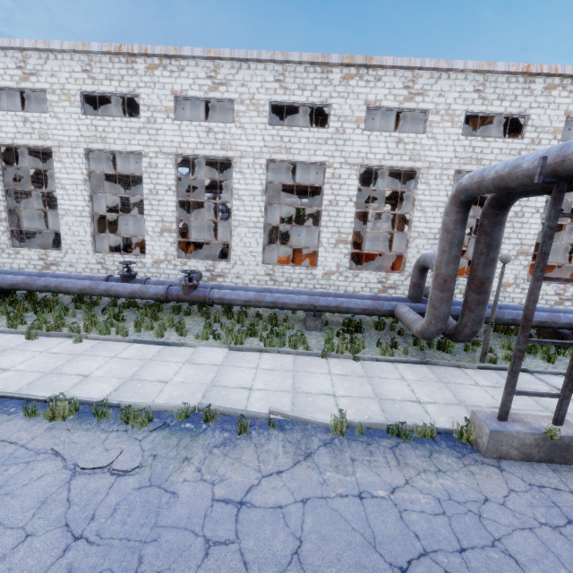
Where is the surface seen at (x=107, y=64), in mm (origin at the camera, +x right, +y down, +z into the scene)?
(-8275, -10266, 13273)

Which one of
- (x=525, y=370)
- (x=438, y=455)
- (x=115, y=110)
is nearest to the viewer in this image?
(x=438, y=455)

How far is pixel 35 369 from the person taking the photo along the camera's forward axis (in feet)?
23.4

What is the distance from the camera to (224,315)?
12023 millimetres

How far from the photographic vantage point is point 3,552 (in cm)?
330

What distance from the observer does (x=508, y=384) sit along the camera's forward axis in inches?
201

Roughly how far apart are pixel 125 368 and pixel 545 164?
954 centimetres

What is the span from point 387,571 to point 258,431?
280cm

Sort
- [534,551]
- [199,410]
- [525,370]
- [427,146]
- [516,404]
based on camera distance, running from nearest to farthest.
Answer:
1. [534,551]
2. [199,410]
3. [516,404]
4. [525,370]
5. [427,146]

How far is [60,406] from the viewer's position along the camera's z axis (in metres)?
5.44

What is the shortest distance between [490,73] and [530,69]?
1.55m

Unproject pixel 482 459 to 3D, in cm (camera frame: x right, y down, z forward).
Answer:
(350, 310, 513)

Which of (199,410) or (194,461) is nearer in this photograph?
(194,461)

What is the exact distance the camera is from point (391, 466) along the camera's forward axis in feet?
16.0

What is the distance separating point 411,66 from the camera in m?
12.6

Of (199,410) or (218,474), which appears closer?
(218,474)

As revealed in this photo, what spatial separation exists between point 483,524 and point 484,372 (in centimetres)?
547

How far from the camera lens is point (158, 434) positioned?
5.23 metres

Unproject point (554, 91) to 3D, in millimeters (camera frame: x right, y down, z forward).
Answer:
(11977, -8698, 12797)

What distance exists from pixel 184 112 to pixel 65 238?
12.3 m

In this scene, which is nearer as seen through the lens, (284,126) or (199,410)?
(199,410)

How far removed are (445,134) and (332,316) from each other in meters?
9.95

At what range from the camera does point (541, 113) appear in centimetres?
1299
